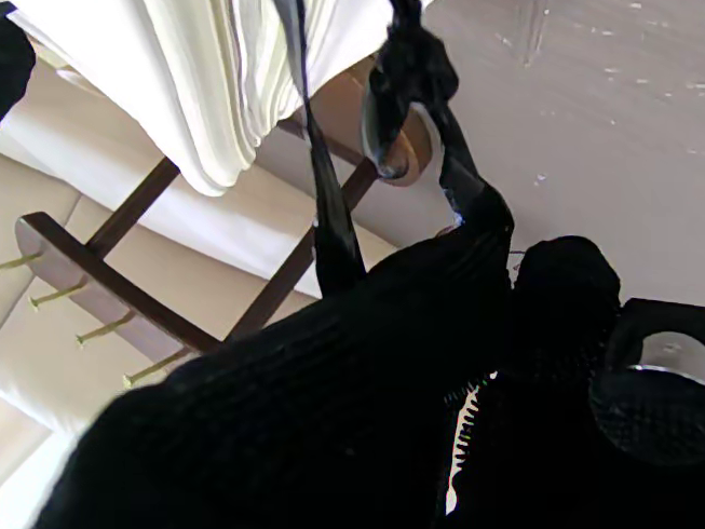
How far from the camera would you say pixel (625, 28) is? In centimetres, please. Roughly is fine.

It's about 17 cm away.

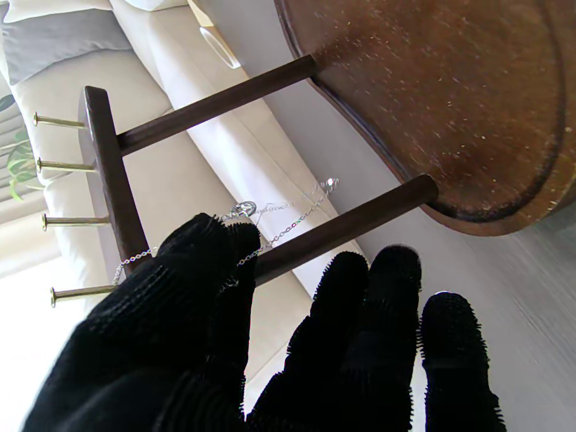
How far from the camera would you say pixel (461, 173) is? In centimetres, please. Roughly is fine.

It's about 14 cm away.

